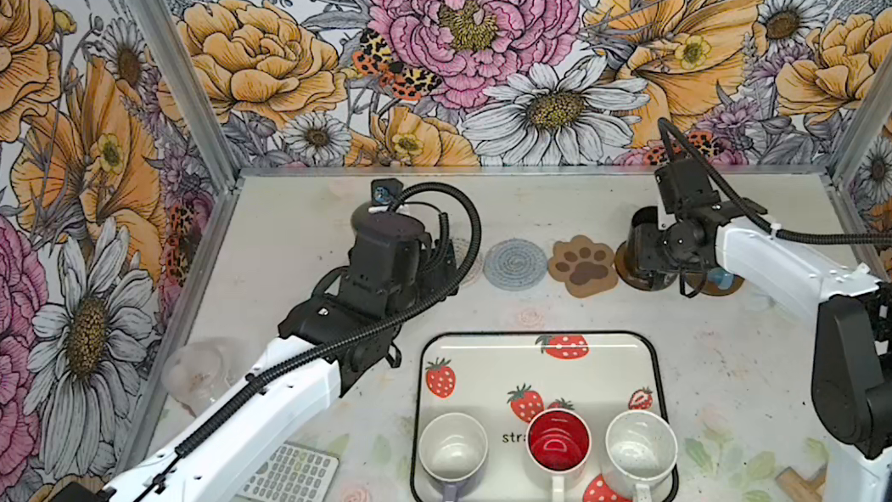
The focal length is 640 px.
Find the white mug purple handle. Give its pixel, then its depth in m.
(454, 446), 0.879 m
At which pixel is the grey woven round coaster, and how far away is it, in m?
(515, 263), 1.102 m
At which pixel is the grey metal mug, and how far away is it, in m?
(366, 219), 1.028 m
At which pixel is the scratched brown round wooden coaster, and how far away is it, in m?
(621, 263), 1.085 m
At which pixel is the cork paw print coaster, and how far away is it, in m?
(587, 267), 1.098 m
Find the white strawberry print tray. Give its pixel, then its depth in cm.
(504, 379), 95.7 cm
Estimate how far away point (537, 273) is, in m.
1.09
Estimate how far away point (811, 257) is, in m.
0.62
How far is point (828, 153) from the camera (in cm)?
127.6
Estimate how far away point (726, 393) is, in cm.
95.4
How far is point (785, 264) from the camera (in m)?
0.63
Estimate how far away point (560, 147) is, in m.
1.26
